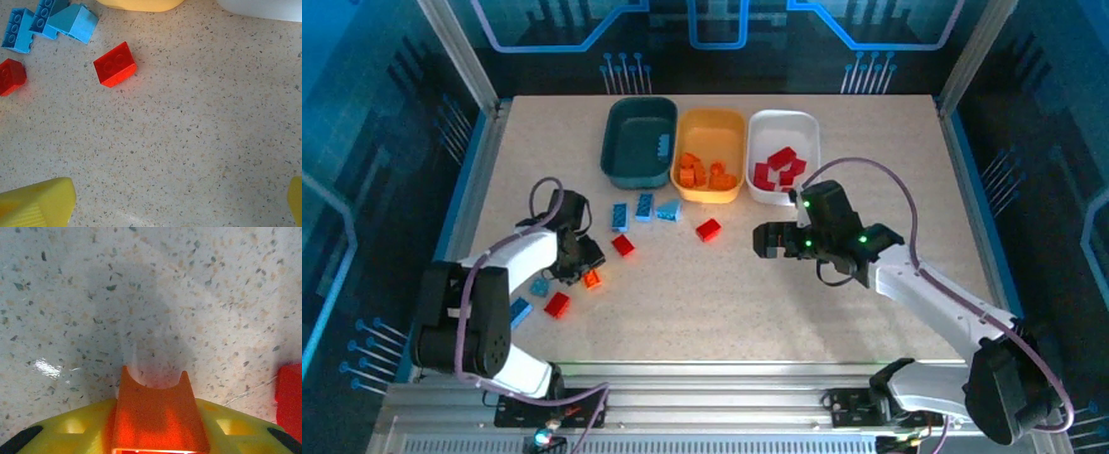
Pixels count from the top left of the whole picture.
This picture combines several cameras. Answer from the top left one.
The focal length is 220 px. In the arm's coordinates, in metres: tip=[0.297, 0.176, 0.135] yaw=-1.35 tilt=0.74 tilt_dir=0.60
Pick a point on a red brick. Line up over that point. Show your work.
Red brick: at (114, 64)
Spot straight below the gripper: (221, 169)
Error right in the picture ≈ -0.111 m
Error up in the picture ≈ 0.116 m
Picture right, in the arm's axes = (cos(yaw), sin(yaw)) = (cos(-1.35), sin(-1.35)) = (0.219, -0.976)
Picture up, in the arm's axes = (-sin(yaw), cos(yaw)) = (0.976, 0.219)
Move = error right × picture right + error up × picture up = -0.111 × (0.219, -0.976) + 0.116 × (0.976, 0.219) = (0.089, 0.134) m
Goal = tip + move = (0.297, 0.176) + (0.089, 0.134) = (0.386, 0.310) m
Distance to move = √(0.089² + 0.134²) = 0.161 m
Lined up already (within 0.02 m)? 0.161 ≥ 0.02, so no
